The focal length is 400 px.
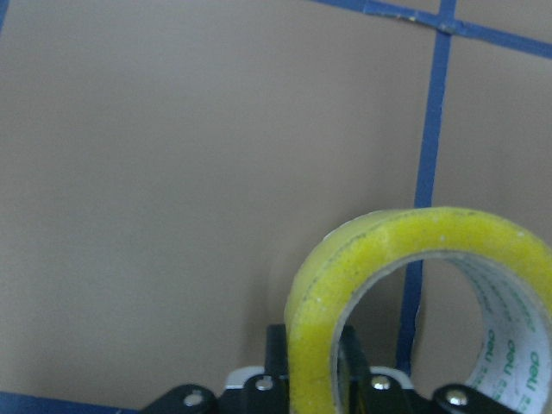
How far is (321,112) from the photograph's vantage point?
0.223 m

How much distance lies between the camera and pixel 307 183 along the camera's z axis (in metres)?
0.217

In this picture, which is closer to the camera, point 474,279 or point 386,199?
point 474,279

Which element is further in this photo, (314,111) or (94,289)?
(314,111)

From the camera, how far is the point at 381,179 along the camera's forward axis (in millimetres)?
223

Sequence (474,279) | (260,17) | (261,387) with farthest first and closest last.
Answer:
(260,17)
(474,279)
(261,387)

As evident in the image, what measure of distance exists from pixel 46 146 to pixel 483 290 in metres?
0.223

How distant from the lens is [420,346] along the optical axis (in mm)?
213

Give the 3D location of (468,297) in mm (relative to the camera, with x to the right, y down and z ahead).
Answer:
(104, 51, 220)

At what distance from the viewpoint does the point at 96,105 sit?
8.24 inches

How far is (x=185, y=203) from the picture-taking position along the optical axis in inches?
8.20

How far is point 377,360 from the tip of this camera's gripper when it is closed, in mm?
67

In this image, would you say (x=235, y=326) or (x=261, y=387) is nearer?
(x=261, y=387)

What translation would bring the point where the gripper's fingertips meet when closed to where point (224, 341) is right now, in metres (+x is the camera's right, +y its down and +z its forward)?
(-0.040, 0.010, 0.041)

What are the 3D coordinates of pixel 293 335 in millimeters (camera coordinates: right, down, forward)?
(5, 44, 135)

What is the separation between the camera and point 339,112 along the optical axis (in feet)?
0.737

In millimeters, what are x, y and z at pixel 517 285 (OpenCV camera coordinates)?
(86, 29, 144)

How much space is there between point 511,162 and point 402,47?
0.093 metres

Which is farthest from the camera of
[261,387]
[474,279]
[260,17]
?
[260,17]

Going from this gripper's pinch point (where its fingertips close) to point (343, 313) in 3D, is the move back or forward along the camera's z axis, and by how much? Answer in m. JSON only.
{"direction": "back", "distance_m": 0.025}

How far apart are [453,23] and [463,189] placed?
101mm

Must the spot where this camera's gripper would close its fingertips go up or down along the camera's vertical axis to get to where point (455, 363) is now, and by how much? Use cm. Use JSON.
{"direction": "down", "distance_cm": 2.6}

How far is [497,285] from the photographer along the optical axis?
0.163 metres

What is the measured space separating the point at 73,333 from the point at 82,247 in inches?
1.65

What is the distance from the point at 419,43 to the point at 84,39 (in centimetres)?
18.9

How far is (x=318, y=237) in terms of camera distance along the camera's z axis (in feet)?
0.704

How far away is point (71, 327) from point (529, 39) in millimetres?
307
